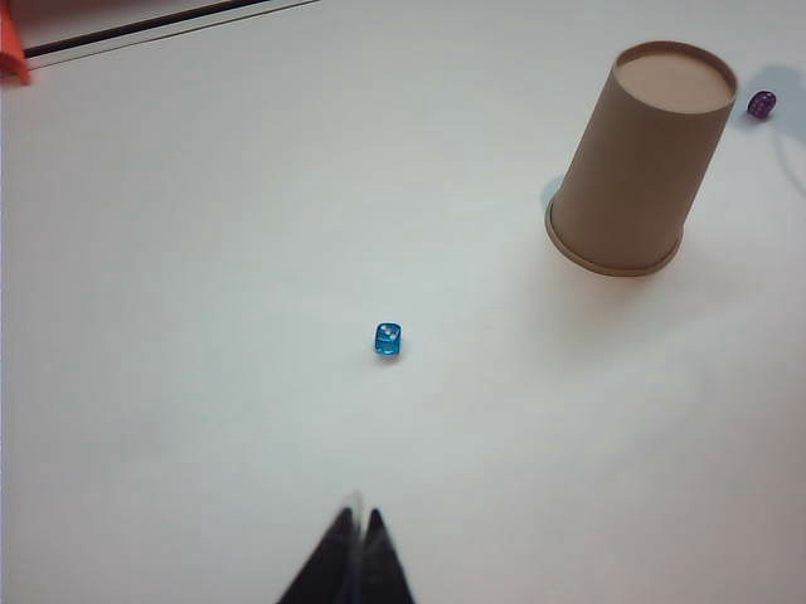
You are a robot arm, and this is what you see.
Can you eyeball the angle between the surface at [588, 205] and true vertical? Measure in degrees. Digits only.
6
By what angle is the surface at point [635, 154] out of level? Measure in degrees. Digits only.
85
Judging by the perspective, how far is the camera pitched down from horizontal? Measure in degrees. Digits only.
55
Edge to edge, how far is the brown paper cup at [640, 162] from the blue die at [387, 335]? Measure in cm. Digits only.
10.3
